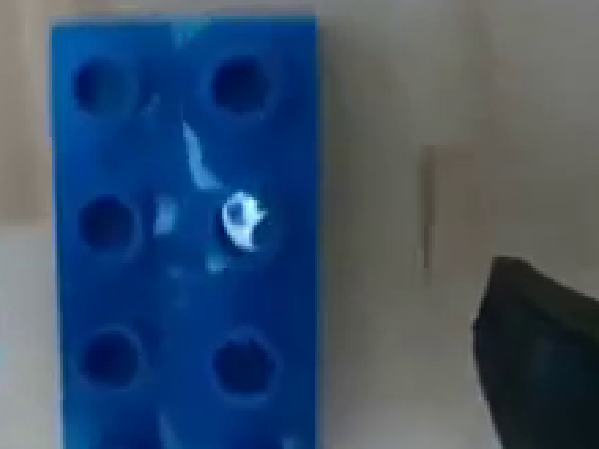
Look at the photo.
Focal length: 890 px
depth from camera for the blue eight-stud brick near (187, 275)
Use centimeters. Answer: 10.9
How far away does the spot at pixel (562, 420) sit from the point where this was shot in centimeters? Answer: 9.4
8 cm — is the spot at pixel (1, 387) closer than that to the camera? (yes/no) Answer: No.
